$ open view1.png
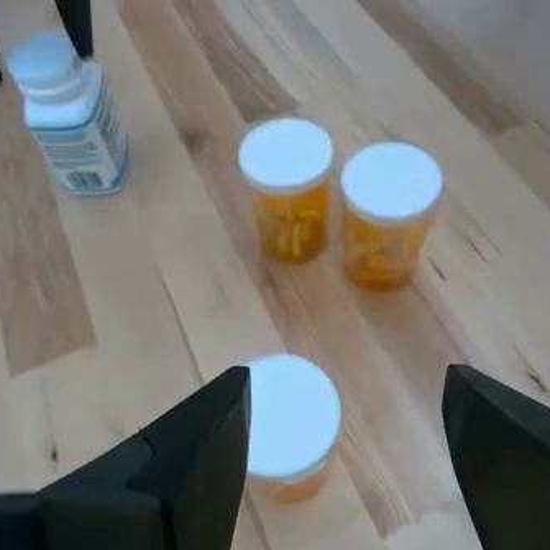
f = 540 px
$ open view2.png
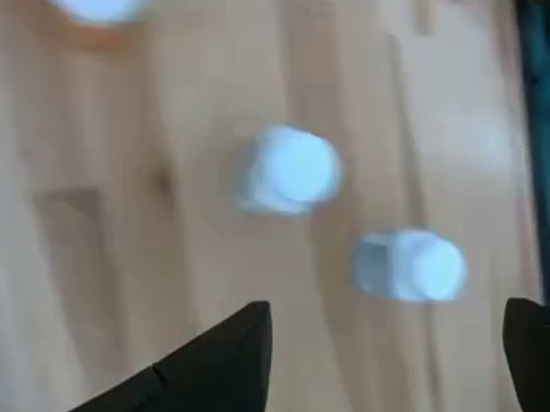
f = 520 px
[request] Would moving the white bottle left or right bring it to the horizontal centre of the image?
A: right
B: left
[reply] B
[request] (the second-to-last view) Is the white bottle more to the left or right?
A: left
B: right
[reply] A
